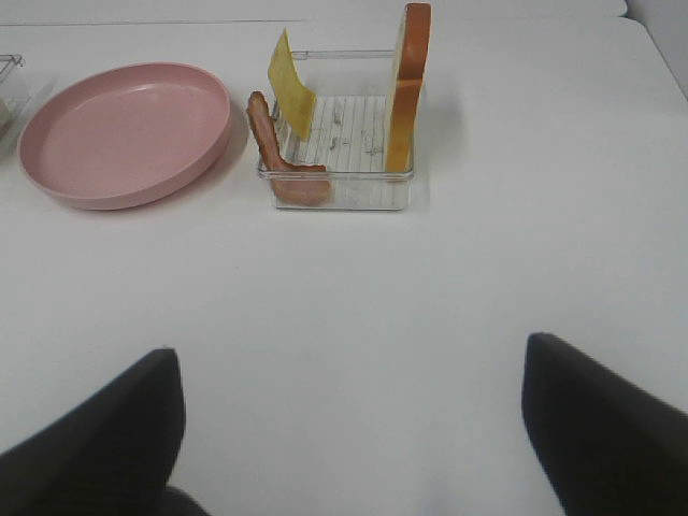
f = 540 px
What is the distance between the camera and point (252,306)?
roughly 0.42 m

quick q: point (592,148) farther from cam than point (167,19)?
nope

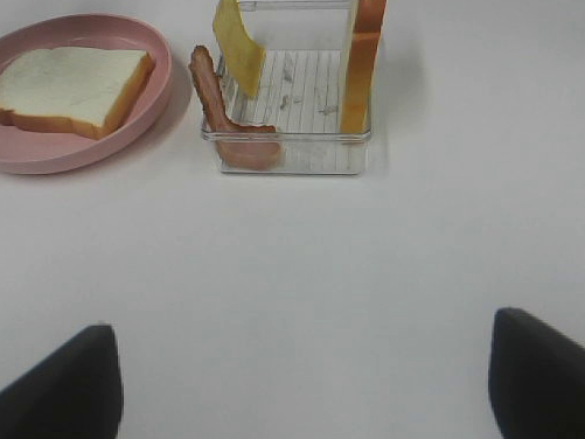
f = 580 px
What is the distance between the camera and point (472,241)?
roughly 0.43 m

quick q: point (305,16) farther from cam than point (505,284)?
yep

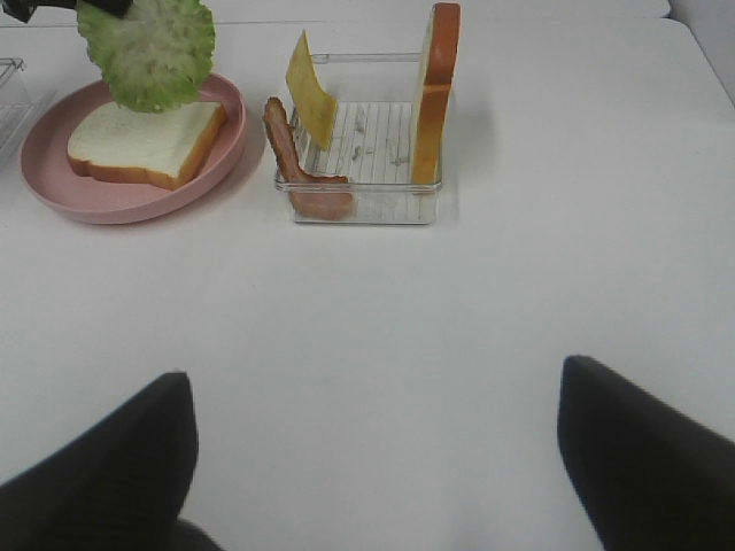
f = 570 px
What is the distance between the camera and point (457,235)?
roughly 0.47 m

quick q: point (53,223) farther from cam than point (411,383)?
yep

